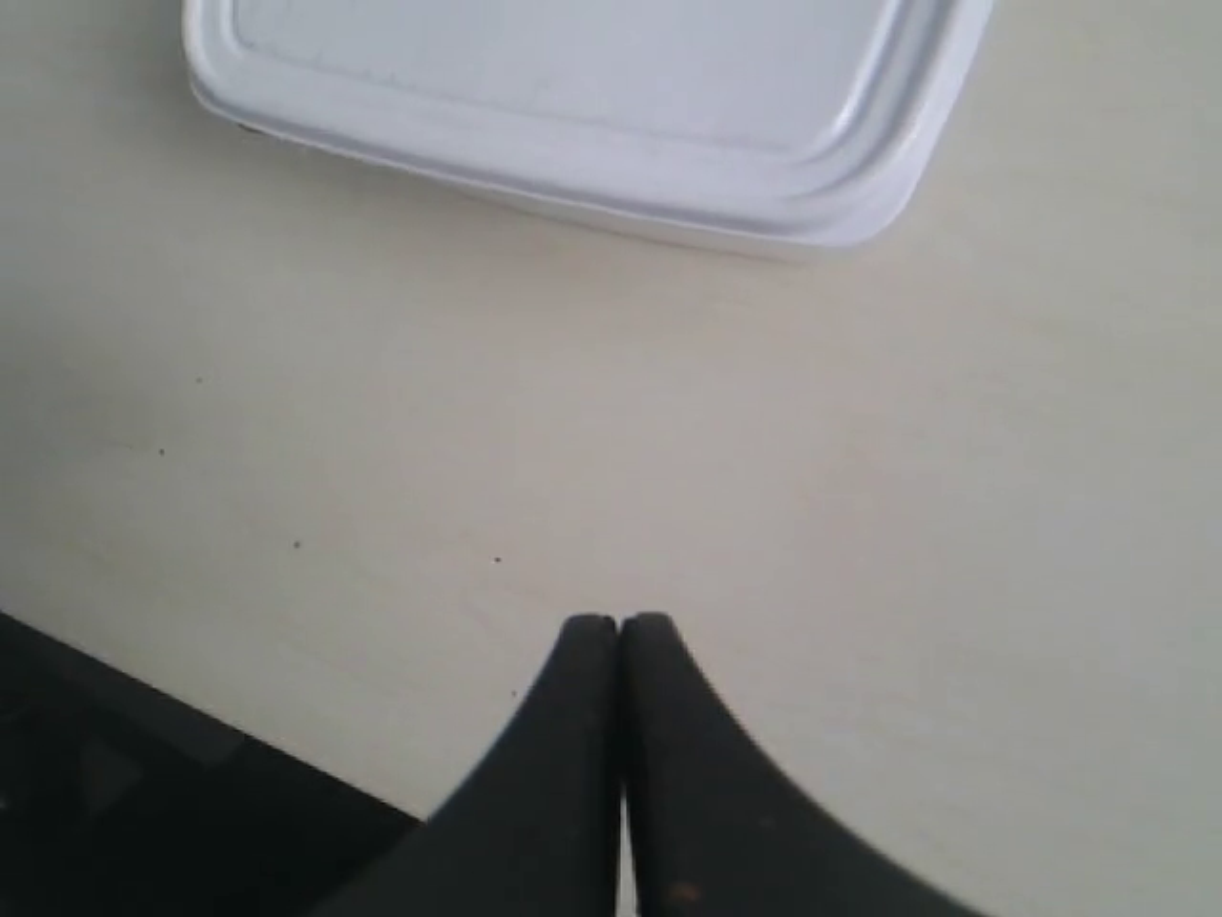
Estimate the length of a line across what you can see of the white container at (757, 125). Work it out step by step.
Physical span: about 15.9 cm
Edges: (254, 127), (942, 127)
Span in the image = 942 - 254 = 688 px
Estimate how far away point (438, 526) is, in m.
0.278
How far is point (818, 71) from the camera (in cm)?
18.8
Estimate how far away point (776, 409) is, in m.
0.245
